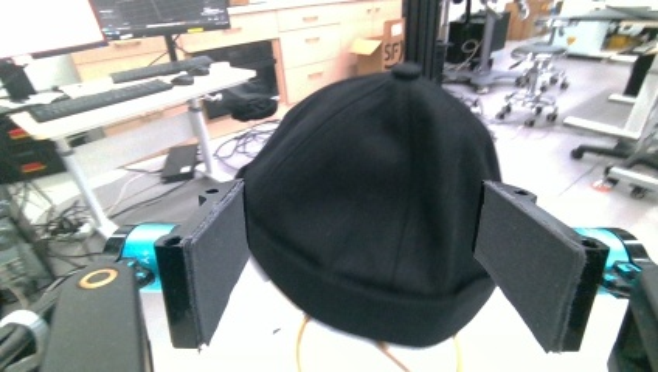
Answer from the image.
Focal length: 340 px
camera range to pixel column 601, row 220 ... 1.47 meters
camera range to pixel column 205, row 22 ... 1.51 meters
camera range to pixel column 526, row 82 ... 2.82 meters
